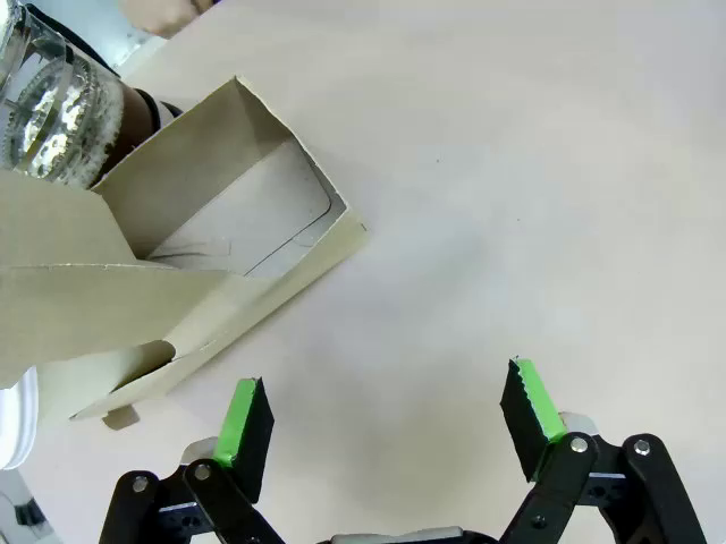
Question: How far is the spot at pixel (411, 299) from where the picture was taken? Report lengths in cm. Reply in plain English.
Answer: The spot at pixel (411, 299) lies at roughly 23.8 cm from the camera.

Question: Camera distance of the spot at pixel (236, 92)? Report lengths in cm. Reply in plain English.
Answer: The distance from the camera to the spot at pixel (236, 92) is 17.5 cm.

Question: depth from camera for the spot at pixel (347, 385)
Report lengths in cm. Reply in plain English.
Answer: Looking through the camera, the spot at pixel (347, 385) is about 24.0 cm away.

Question: Need depth of the spot at pixel (301, 511) from the camera. Report lengths in cm. Reply in plain English.
Answer: Measured from the camera, the spot at pixel (301, 511) is 24.0 cm away.

Question: What distance separates the spot at pixel (319, 407) from the camera? Report lengths in cm. Reply in plain English.
Answer: The distance between the lens and the spot at pixel (319, 407) is 24.2 cm.

Question: Depth estimate for the spot at pixel (686, 264), please. Report lengths in cm. Reply in plain English.
Answer: Looking through the camera, the spot at pixel (686, 264) is about 21.2 cm away.

Question: What distance separates the spot at pixel (449, 424) from the camera? Report lengths in cm. Reply in plain English.
Answer: The distance from the camera to the spot at pixel (449, 424) comes out to 23.0 cm.

Question: I'd like to know the distance between the spot at pixel (236, 92) and the spot at pixel (301, 511). Report lengths in cm. Reply in plain English.
Answer: Measured in 3D, the distance from the spot at pixel (236, 92) to the spot at pixel (301, 511) is 25.1 cm.

